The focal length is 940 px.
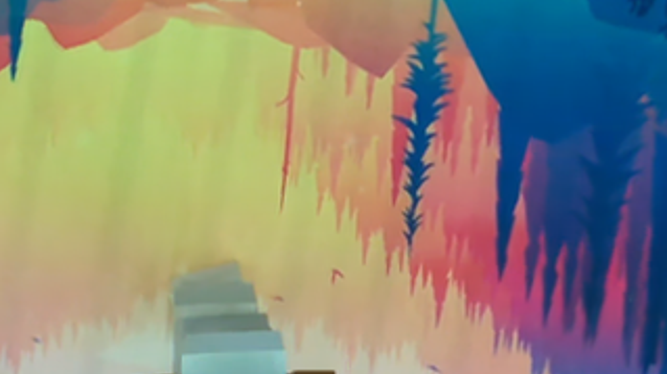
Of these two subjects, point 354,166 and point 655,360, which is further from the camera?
point 655,360

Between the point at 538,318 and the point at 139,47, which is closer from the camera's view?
the point at 139,47

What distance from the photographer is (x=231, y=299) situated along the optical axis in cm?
37.8

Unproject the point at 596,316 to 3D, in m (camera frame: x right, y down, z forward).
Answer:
(0.118, 0.058, 0.444)

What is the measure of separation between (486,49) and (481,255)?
0.092 metres

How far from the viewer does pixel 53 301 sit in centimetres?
40.6

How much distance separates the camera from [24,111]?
1.291ft

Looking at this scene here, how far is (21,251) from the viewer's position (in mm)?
401

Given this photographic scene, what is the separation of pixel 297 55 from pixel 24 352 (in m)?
0.177

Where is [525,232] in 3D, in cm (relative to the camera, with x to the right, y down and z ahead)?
(8.5, 2.0, 43.4)

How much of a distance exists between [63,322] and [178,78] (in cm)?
11.9

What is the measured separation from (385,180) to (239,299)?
0.293 ft

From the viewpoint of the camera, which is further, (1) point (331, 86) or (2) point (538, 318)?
(2) point (538, 318)

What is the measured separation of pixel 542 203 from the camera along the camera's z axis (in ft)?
1.422

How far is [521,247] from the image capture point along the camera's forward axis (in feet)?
1.426

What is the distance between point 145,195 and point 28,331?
79mm

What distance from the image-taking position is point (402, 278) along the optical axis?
429 mm

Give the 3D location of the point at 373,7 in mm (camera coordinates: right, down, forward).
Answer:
(17, -78, 411)

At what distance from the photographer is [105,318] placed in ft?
1.346

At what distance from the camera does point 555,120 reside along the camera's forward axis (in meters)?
0.429

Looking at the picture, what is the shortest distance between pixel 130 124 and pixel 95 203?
3.8cm
